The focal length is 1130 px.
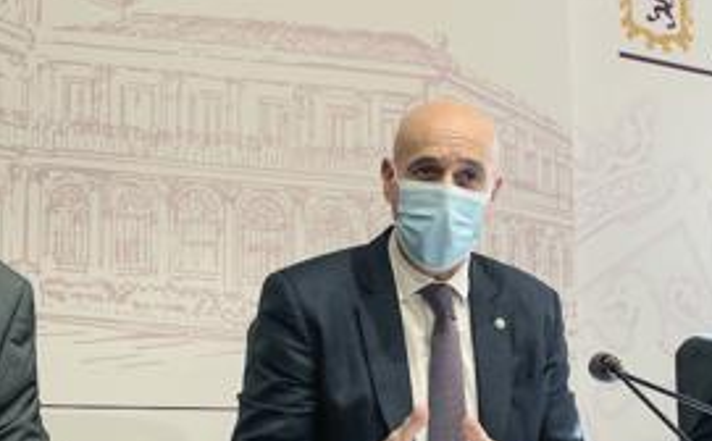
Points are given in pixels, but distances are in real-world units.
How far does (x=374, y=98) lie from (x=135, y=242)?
2.71 feet

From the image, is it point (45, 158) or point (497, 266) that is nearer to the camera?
point (497, 266)

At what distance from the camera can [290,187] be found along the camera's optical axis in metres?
3.03

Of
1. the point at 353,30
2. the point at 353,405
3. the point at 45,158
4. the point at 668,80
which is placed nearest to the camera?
the point at 353,405

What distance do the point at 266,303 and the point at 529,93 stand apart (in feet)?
5.69

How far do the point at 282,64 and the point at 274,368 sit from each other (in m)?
1.30

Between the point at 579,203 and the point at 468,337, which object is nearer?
the point at 468,337

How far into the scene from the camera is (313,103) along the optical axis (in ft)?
10.1

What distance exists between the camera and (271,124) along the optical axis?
9.90 ft

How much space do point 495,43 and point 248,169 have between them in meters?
0.95

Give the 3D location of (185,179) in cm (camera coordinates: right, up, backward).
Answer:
(-44, 10, -288)

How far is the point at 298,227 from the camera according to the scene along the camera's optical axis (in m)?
3.04

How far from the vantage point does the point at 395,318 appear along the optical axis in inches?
78.7

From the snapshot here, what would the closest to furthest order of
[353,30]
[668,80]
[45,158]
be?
[45,158] → [353,30] → [668,80]

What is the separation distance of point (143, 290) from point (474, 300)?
103 cm

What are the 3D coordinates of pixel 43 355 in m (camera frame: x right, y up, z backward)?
(-0.74, -0.32, -2.66)

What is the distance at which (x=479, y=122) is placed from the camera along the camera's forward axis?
83.9 inches

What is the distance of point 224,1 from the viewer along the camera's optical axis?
118 inches

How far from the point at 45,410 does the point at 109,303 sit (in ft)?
0.98

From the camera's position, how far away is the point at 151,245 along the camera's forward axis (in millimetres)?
2810

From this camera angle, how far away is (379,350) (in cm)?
196

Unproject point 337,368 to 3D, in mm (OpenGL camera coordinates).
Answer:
(-32, -257, -1939)

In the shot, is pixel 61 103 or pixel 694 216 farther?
pixel 694 216
